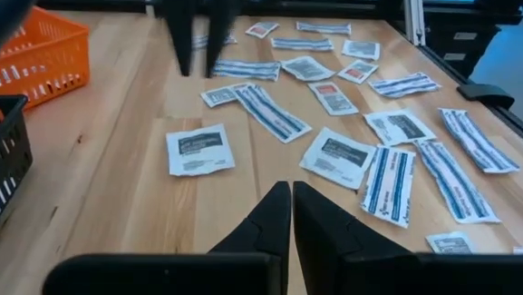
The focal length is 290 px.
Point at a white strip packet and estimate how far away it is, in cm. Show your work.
Position in the image: (385, 204)
Endpoints: (368, 179), (409, 190)
Span in the image = √((409 − 368)² + (190 − 179)²) = 42 px
Real span ≈ 3.2 cm
Depth = focal length × real span ÷ span in the image = 290 × 3.2 ÷ 42 = 22.1 cm
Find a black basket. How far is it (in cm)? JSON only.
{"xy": [3, 156], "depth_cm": 18.0}
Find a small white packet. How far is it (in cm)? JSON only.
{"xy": [339, 106], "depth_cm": 31.5}
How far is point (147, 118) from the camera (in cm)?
27.8
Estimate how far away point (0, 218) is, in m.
0.189
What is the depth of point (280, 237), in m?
0.065
